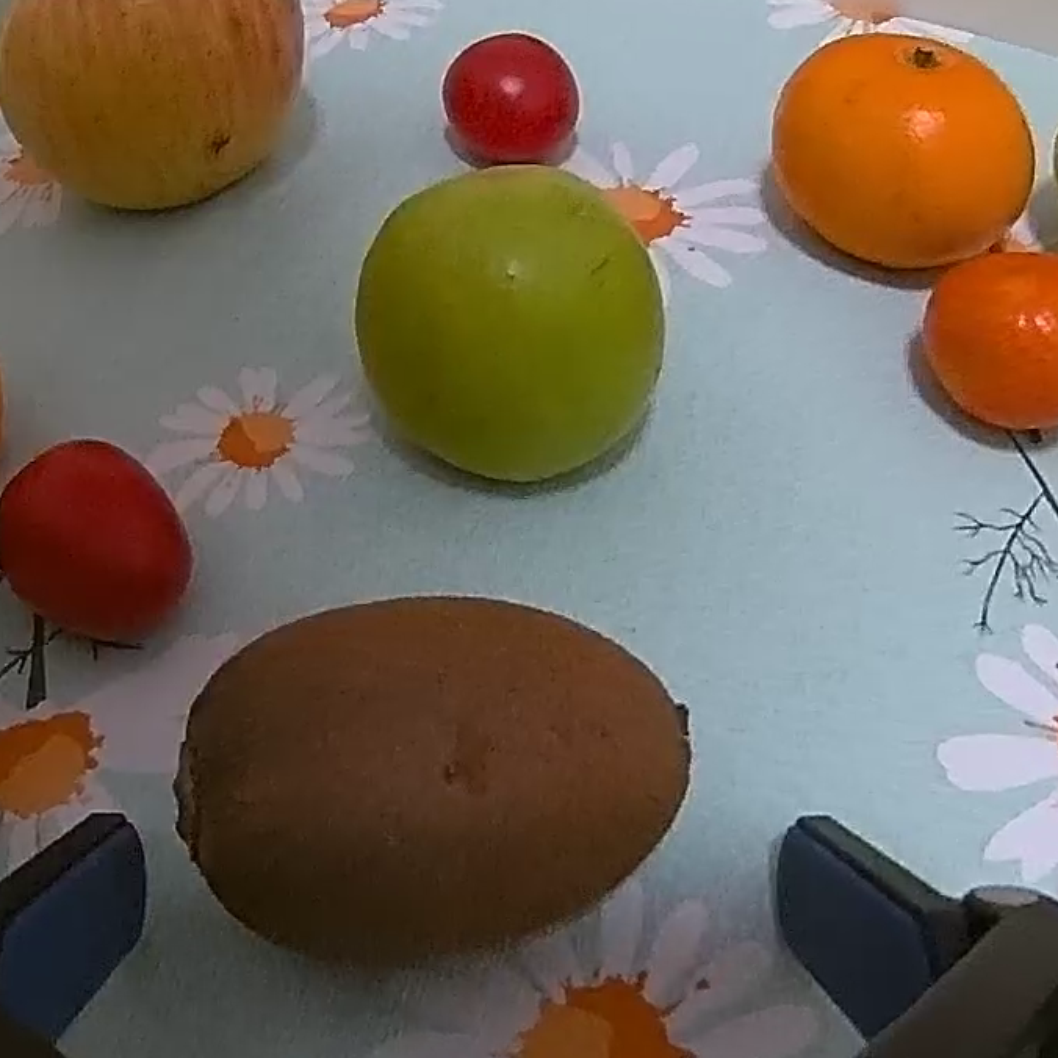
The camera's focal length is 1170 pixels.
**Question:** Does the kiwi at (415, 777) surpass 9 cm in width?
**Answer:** No

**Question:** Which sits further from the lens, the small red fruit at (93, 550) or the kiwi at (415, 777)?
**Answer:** The more distant is the small red fruit.

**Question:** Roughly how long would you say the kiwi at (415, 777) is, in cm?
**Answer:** Around 6.5 cm long.

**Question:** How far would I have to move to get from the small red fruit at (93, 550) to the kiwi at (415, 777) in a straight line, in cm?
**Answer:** It's about 7.4 cm.

